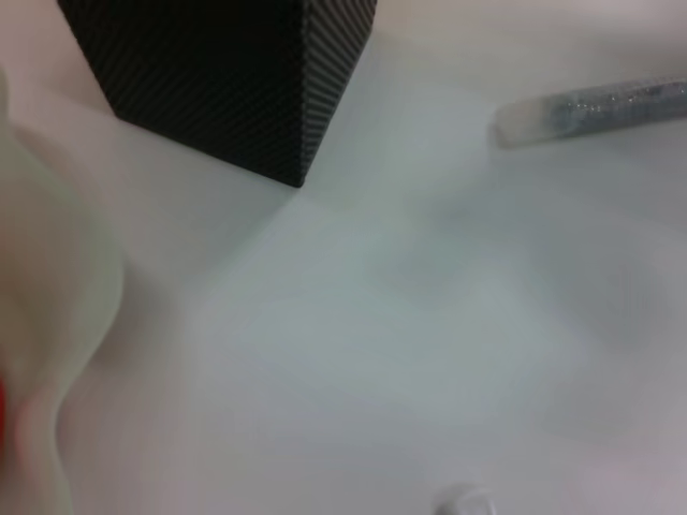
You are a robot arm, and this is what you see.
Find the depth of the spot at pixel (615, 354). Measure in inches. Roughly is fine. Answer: Estimated at 8 inches.
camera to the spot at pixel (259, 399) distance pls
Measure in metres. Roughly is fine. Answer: The spot at pixel (259, 399) sits about 0.20 metres away.
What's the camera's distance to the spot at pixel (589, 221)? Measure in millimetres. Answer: Around 224 millimetres.
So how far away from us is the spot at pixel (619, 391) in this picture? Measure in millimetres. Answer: 206 millimetres or so.
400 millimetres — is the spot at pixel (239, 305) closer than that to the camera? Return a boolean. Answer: true
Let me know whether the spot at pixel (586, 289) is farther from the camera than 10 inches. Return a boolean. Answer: false
